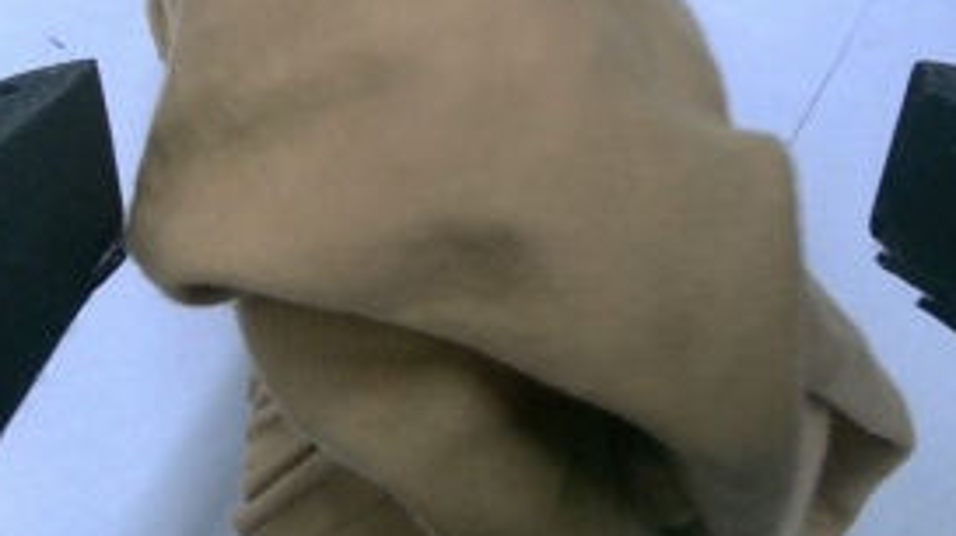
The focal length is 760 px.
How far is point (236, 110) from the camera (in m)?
0.076
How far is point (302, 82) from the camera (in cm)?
7.3
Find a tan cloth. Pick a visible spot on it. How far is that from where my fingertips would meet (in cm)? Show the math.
Where the fingertips would meet: pixel (482, 125), depth ≈ 10.8 cm
Tan cloth: pixel (446, 418), depth ≈ 6.0 cm
Forward = object depth − fingertip depth = 6.0 − 10.8 = -4.8 cm
Right of the fingertips ≈ -0.5 cm
Down from the fingertips ≈ 2.5 cm
Distance = √(forward² + right² + down²) = √((-4.8)² + (-0.5)² + 2.5²) = 5.4 cm
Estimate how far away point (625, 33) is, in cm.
6.5
